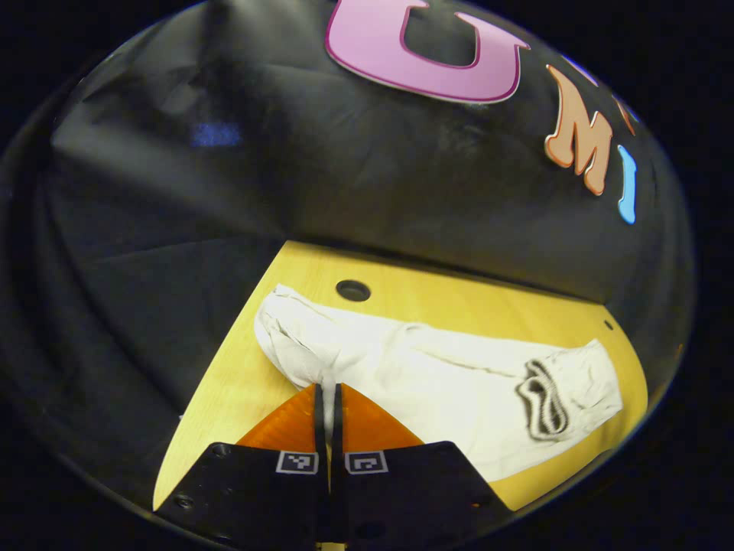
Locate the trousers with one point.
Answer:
[568,389]

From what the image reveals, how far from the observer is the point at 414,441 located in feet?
0.237

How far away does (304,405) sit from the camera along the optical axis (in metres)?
0.101

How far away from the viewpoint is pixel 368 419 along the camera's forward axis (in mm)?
92

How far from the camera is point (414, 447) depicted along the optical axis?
0.063m

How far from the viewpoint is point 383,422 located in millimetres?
90

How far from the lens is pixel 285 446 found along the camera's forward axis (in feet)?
0.213

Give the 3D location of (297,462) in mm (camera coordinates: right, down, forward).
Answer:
(-18, 65, 52)

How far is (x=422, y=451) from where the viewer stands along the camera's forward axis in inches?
2.37

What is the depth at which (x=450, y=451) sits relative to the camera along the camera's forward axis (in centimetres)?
5.8
